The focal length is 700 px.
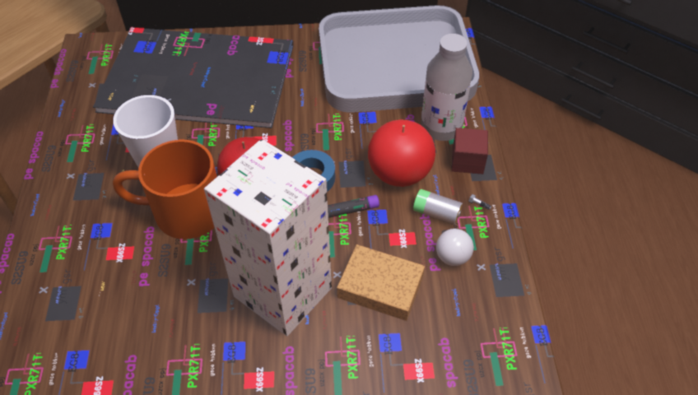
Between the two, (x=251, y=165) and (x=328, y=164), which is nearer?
(x=251, y=165)

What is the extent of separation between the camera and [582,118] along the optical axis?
2027 mm

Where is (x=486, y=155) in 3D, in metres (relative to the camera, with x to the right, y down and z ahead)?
(0.159, -0.049, 0.813)

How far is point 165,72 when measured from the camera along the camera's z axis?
0.94m

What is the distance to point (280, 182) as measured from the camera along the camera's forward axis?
0.60m

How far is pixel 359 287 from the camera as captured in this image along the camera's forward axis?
0.72 m

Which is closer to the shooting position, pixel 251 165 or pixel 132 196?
pixel 251 165

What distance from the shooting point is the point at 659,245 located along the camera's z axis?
175.9 cm

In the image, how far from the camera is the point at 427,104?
0.84m

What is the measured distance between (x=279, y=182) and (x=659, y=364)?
128.8 centimetres

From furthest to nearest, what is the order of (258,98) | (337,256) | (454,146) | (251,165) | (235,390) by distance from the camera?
(258,98)
(454,146)
(337,256)
(235,390)
(251,165)

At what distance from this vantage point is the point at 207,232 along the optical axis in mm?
792

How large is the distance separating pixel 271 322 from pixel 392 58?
42.8cm

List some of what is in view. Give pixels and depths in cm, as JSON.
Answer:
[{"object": "cup", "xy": [145, 123], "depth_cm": 81.9}, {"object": "bottle", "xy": [447, 89], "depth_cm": 80.5}, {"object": "battery", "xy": [437, 206], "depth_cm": 78.4}, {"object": "ball", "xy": [454, 247], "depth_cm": 73.5}]

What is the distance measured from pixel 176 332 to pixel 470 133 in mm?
401

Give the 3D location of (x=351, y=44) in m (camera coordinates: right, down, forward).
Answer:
(0.004, -0.214, 0.981)

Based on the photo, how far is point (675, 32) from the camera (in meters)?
1.50

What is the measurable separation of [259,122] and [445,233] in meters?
0.29
